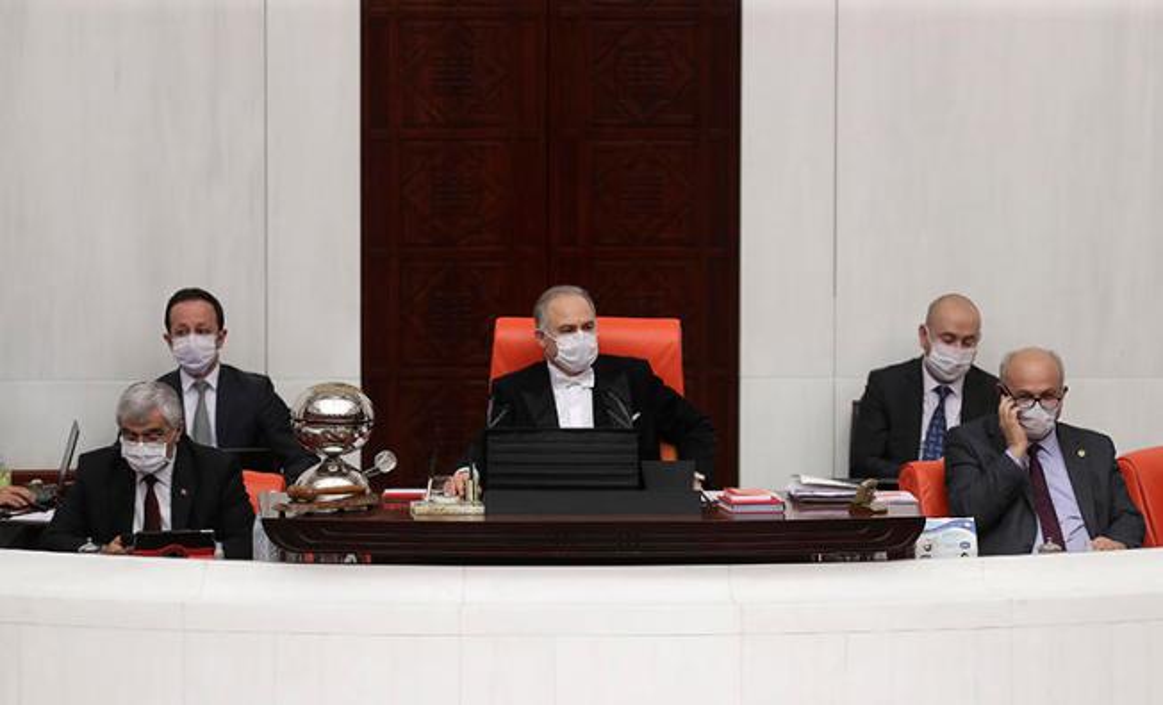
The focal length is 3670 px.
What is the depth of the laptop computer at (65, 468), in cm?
1277.3
